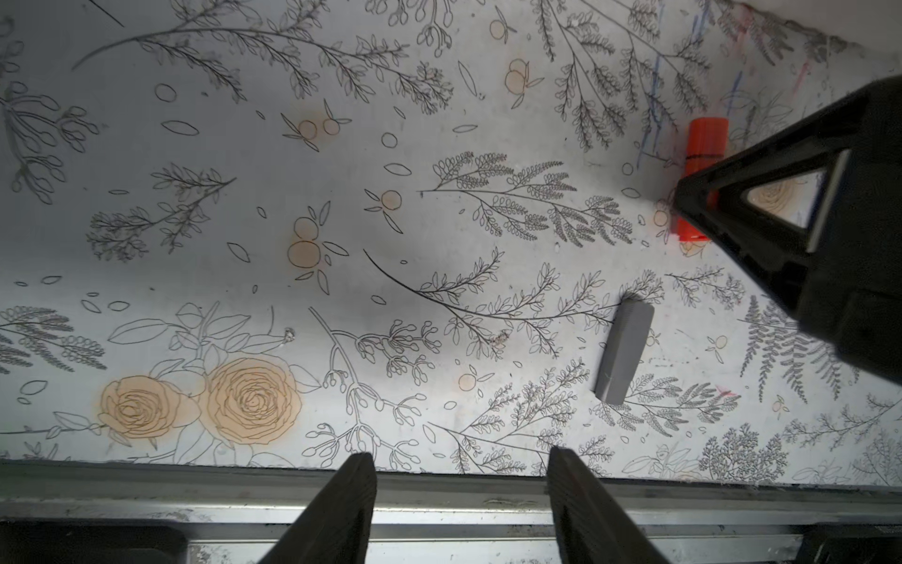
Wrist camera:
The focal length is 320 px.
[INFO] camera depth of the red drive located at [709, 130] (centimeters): 16
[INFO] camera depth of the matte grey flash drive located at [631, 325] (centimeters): 17
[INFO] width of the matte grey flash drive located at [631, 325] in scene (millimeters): 20
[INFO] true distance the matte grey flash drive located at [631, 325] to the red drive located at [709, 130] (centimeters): 10
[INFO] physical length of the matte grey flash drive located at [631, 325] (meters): 0.05
